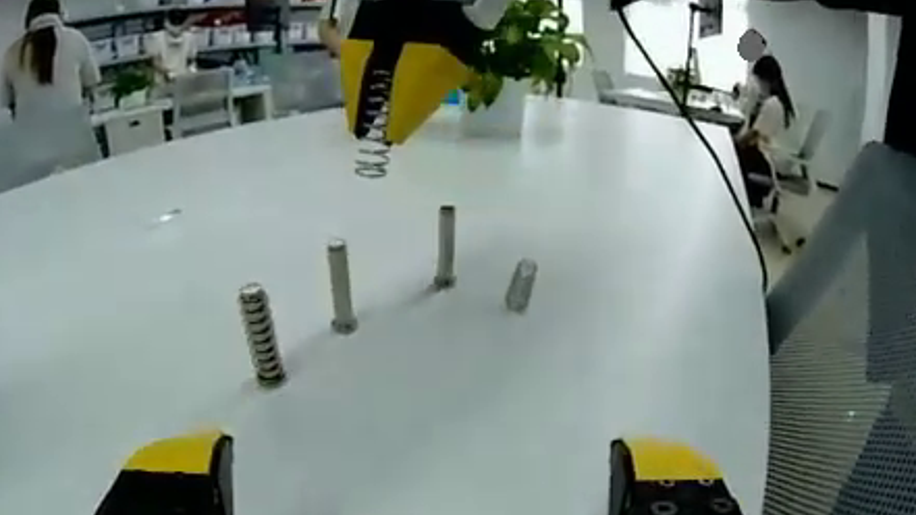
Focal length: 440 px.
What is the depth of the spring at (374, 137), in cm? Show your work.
Real size ≈ 5.2 cm
Edge pixels: (371, 178), (380, 72)
Size in pixels = √((380 - 371)² + (178 - 72)²) = 106 px
Distance = focal length × real size / size in pixels = 440 × 5.2 / 106 = 21.6 cm
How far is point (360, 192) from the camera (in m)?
0.541
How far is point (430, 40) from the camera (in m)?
0.176
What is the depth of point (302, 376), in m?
0.227
